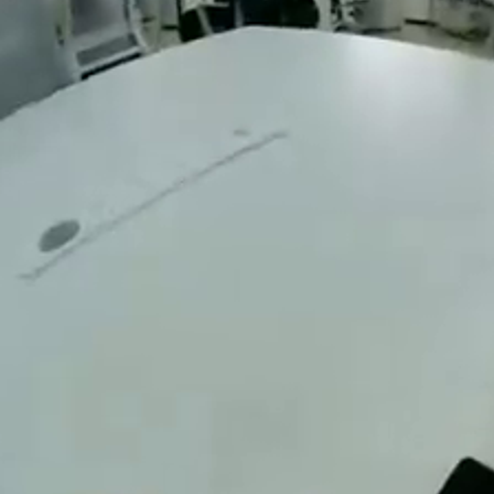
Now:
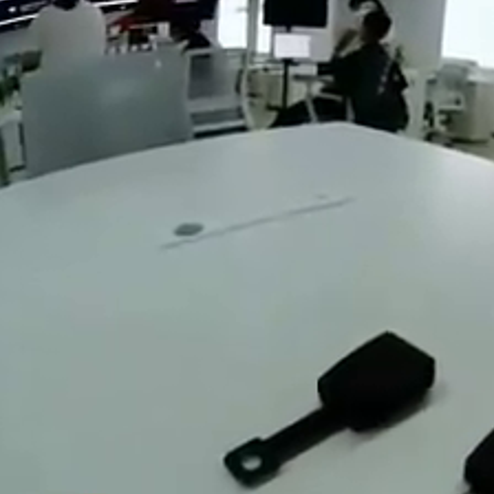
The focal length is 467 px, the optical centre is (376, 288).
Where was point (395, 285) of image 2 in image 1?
[407, 291]
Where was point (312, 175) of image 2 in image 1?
[223, 103]
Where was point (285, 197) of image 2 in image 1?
[192, 145]
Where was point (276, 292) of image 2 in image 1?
[212, 349]
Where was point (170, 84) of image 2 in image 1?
[34, 27]
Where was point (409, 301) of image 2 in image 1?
[440, 323]
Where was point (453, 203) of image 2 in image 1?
[429, 117]
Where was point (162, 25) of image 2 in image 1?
out of view
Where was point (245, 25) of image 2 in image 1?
out of view
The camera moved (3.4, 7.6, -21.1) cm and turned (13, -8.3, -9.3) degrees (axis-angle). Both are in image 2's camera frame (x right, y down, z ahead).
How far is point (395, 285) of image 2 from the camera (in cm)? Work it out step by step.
Match in image 1: (407, 291)
Lens distortion: small
Corrected for the turn = (407, 291) rotated by (-13, 8.3, 9.3) degrees = (468, 411)
Disparity in y = 411 - 285 = 126 px
Pixels from centre = 411 - 288 = 123 px
Depth = (focal length * move down - pixels from centre * move ahead) / disparity = (467 * 7.6 - 123 * (-21.1)) / 126 = (3549.2 - (-2595.3)) / 126 = 6144.5 / 126 = 48.8 cm
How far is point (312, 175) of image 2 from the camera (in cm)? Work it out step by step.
Match in image 1: (223, 103)
Lens distortion: too large to triangulate
Estimated depth ≈ 83.6 cm
